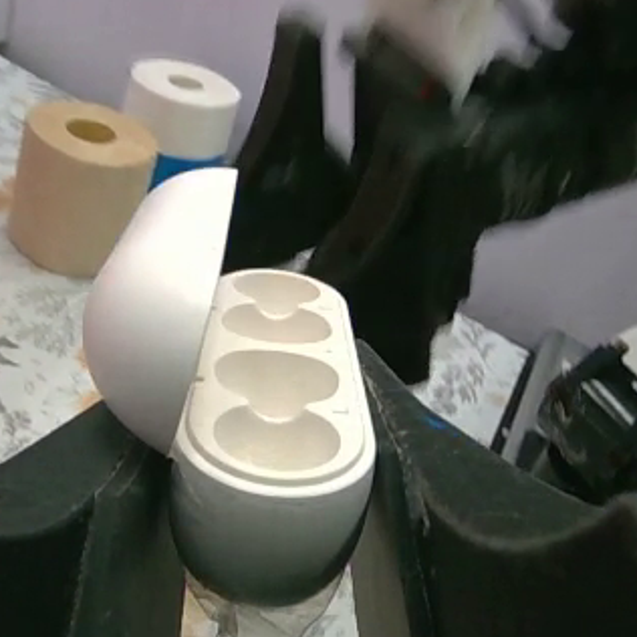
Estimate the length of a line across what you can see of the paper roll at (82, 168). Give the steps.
Physical size ≈ 14.5 cm
Edge pixels: (58, 274), (98, 105)
Apparent size = √((98 − 58)² + (274 − 105)²) = 174 px
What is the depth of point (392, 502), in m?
0.078
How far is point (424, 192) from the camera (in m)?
0.222
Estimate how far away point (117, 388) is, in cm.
9.3
